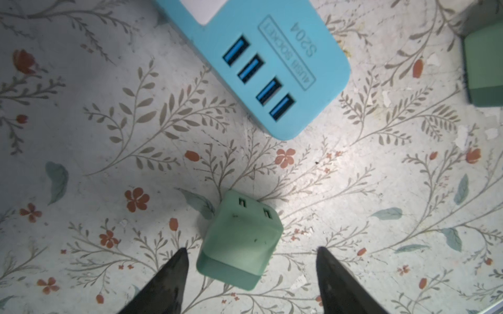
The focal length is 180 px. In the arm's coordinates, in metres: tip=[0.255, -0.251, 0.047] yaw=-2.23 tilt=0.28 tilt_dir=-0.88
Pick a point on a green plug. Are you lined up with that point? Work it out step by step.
Green plug: pixel (239, 239)
Where the gripper would land: (249, 244)
Gap right in the image: about -0.006 m
Gap up in the image: about 0.003 m
Image right, in the arm's axes = (cos(yaw), sin(yaw)) = (cos(-2.23), sin(-2.23)) = (-0.612, -0.790)
Image up, in the arm's axes = (-sin(yaw), cos(yaw)) = (0.790, -0.612)
Move = gap right * image right + gap up * image up = -0.006 * (-0.612, -0.790) + 0.003 * (0.790, -0.612) = (0.006, 0.003) m
Target = tip + move = (0.255, -0.251) + (0.006, 0.003) = (0.261, -0.248) m
Length of the move = sqrt(0.006^2 + 0.003^2) = 0.007 m
Lined up (within 0.02 m)? 0.007 < 0.02, so yes
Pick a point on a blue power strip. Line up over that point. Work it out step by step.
Blue power strip: pixel (272, 68)
Where the gripper would land: (249, 244)
Gap right in the image: about 0.011 m
Gap up in the image: about 0.089 m
Image right, in the arm's axes = (cos(yaw), sin(yaw)) = (cos(-2.23), sin(-2.23)) = (-0.612, -0.790)
Image up, in the arm's axes = (-sin(yaw), cos(yaw)) = (0.790, -0.612)
Move = gap right * image right + gap up * image up = 0.011 * (-0.612, -0.790) + 0.089 * (0.790, -0.612) = (0.064, -0.063) m
Target = tip + move = (0.255, -0.251) + (0.064, -0.063) = (0.319, -0.314) m
Length of the move = sqrt(0.064^2 + (-0.063)^2) = 0.090 m
Already lined up (within 0.02 m)? 0.090 >= 0.02, so no
